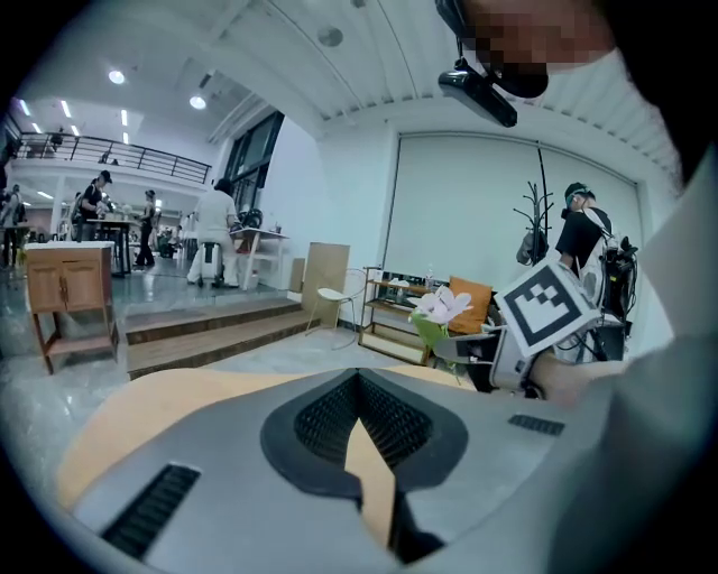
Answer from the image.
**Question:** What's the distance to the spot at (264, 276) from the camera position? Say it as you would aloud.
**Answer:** Two hundred forty-three centimetres.

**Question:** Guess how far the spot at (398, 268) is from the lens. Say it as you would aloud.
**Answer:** One hundred ninety-two centimetres.

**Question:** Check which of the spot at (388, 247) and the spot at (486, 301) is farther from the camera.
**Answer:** The spot at (388, 247).

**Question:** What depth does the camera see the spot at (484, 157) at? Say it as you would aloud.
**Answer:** One hundred thirty-seven centimetres.

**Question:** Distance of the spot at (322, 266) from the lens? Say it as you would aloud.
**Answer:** Two hundred twelve centimetres.

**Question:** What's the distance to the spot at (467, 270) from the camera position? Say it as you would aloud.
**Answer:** One hundred fifty-eight centimetres.

